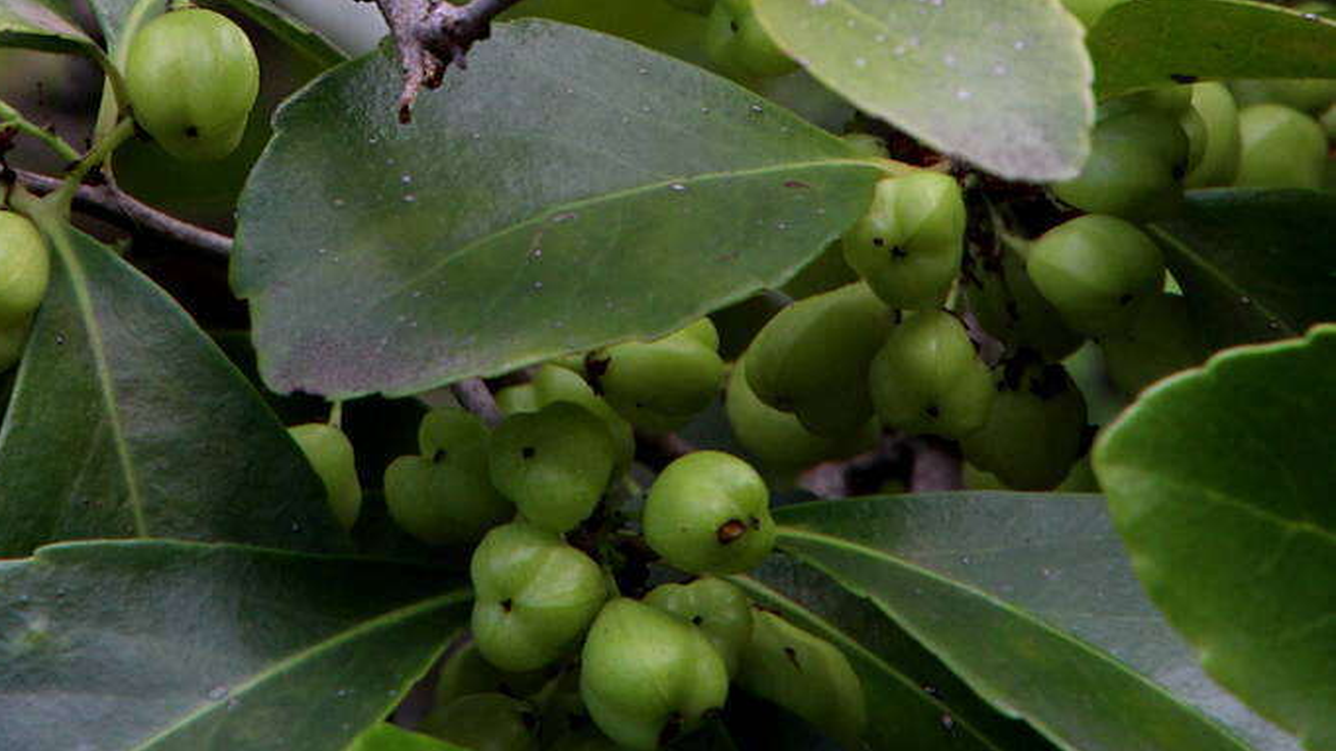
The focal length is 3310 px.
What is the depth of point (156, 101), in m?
0.233
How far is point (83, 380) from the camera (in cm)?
23.9
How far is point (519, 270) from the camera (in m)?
0.223
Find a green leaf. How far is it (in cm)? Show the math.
Pixel: (521, 209)
Opposite edges: (238, 262), (869, 168)
Size in pixels = sqrt((869 - 238)**2 + (262 - 168)**2) = 638 px
Actual size ~ 4.4 cm
Distance from the camera = focal length * actual size / size in pixels = 3310 * 4.4 / 638 = 22.8 cm
